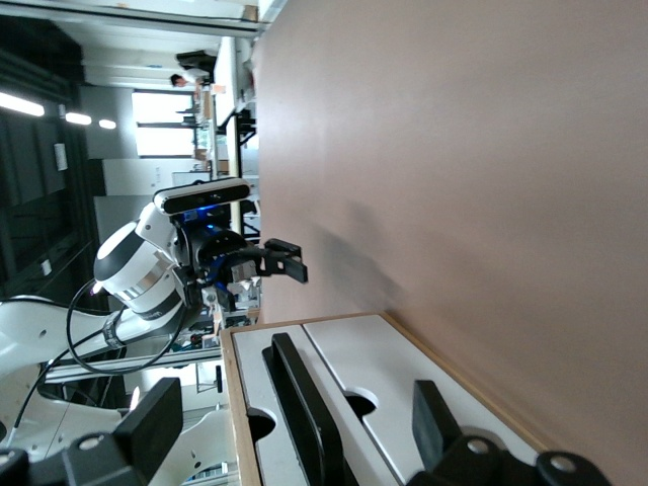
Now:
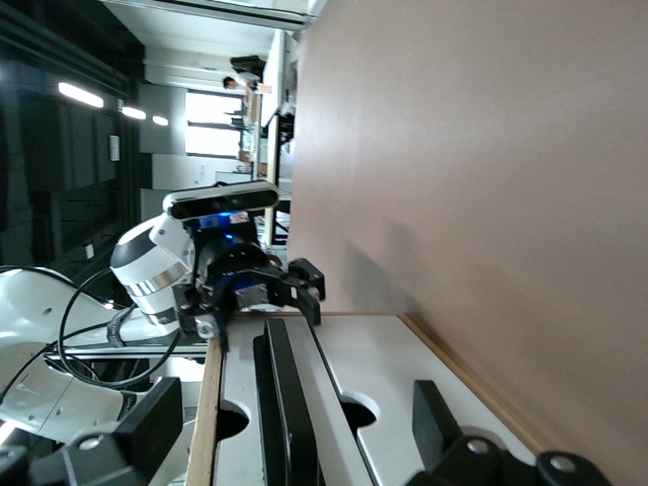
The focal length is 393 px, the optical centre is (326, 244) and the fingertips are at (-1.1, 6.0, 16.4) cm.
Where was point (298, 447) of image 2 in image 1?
[326, 437]
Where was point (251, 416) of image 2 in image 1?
[277, 418]
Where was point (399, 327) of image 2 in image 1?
[383, 326]
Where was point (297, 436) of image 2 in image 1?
[325, 429]
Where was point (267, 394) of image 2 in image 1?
[288, 399]
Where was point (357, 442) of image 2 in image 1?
[365, 428]
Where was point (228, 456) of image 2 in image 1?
[266, 451]
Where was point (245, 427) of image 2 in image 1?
[274, 428]
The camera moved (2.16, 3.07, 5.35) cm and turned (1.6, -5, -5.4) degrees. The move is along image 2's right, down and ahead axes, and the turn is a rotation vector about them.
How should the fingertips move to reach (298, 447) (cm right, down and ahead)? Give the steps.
Same point in image 1: (326, 437)
Lens distortion: small
Corrected for the turn = (326, 437) rotated by (-1.6, 5, 5.4) degrees = (342, 452)
Shift in x = 342 − 298 = 44 px
Pixels from centre = 342 − 326 = 16 px
Depth = (focal length × move right − pixels from centre × move ahead) / shift = (393 × 2.16 − 16 × 5.35) / 44 = (848.88 − 85.6) / 44 = 763.28 / 44 = 17.3 cm
Right of the camera = (x − centre x) × depth / focal length = (298 − 326) × 17.3 / 393 = -1.2 cm
Down from the camera = (y − centre y) × depth / focal length = (447 − 244) × 17.3 / 393 = 8.9 cm
From the fingertips = (right, down, depth) − fingertips = (-1.2, 8.9, 17.3) − (-1.1, 6.0, 16.4) = (-0.1, 2.9, 0.9) cm
Would the fingertips close on that exact spot? no
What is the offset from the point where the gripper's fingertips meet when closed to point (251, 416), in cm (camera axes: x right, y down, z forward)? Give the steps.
Same point in image 1: (277, 418)
Lens distortion: small
Corrected for the turn = (277, 418) rotated by (-1.6, 5, 5.4) degrees = (294, 426)
Shift in x = 294 − 251 = 43 px
Pixels from centre = 294 − 326 = -32 px
Depth = (focal length × move right − pixels from centre × move ahead) / shift = (393 × 2.16 − (-32) × 5.35) / 43 = (848.88 − (-171.2)) / 43 = 1020.08 / 43 = 23.7 cm
Right of the camera = (x − centre x) × depth / focal length = (251 − 326) × 23.7 / 393 = -4.5 cm
Down from the camera = (y − centre y) × depth / focal length = (416 − 244) × 23.7 / 393 = 10.4 cm
From the fingertips = (right, down, depth) − fingertips = (-4.5, 10.4, 23.7) − (-1.1, 6.0, 16.4) = (-3.4, 4.4, 7.3) cm
Would the fingertips close on that exact spot? no
